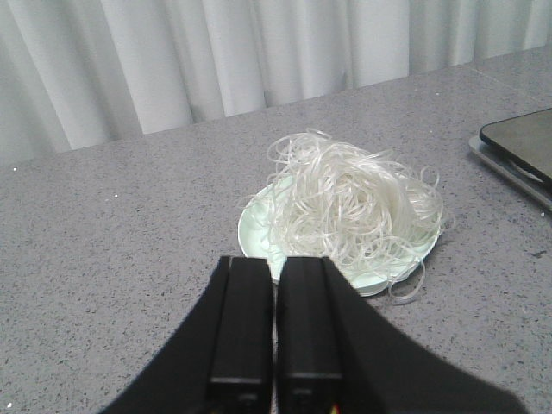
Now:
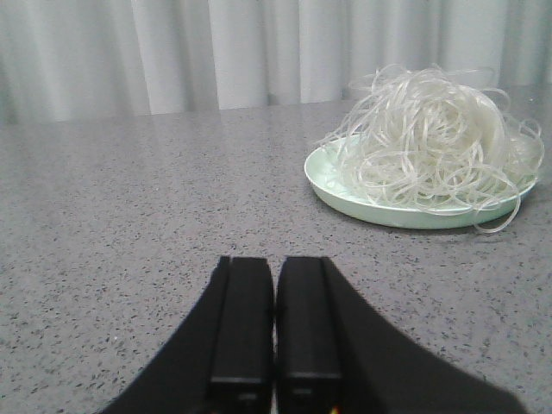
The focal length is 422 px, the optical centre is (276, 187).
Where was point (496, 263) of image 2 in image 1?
[410, 331]
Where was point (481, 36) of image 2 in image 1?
[388, 30]
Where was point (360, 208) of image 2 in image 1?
hidden
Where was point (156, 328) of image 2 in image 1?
out of view
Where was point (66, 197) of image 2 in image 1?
[7, 296]
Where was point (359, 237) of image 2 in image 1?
hidden
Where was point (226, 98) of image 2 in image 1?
[148, 122]
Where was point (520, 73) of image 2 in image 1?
[427, 57]
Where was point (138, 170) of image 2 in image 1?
[73, 243]
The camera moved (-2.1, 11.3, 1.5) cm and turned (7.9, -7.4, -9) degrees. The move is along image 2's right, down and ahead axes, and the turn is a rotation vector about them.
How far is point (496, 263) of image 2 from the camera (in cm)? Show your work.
In image 1: (410, 331)
Lens distortion: small
Corrected for the turn = (410, 331) rotated by (-7.9, 7.4, 9) degrees = (451, 435)
Shift in y = 435 - 263 = 172 px
Pixels from centre = 435 - 187 = 248 px
Depth = (focal length · move down - pixels from centre · move ahead) / shift = (422 · 11.3 - 248 · 1.5) / 172 = (4768.6 - 372) / 172 = 4396.6 / 172 = 25.6 cm
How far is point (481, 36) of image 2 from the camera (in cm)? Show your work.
In image 1: (388, 30)
Lens distortion: small
Corrected for the turn = (388, 30) rotated by (-7.9, 7.4, 9) degrees = (462, 111)
Shift in y = 111 - 36 = 75 px
Pixels from centre = 111 - 187 = -76 px
Depth = (focal length · move down - pixels from centre · move ahead) / shift = (422 · 11.3 - (-76) · 1.5) / 75 = (4768.6 - (-114)) / 75 = 4882.6 / 75 = 65.1 cm
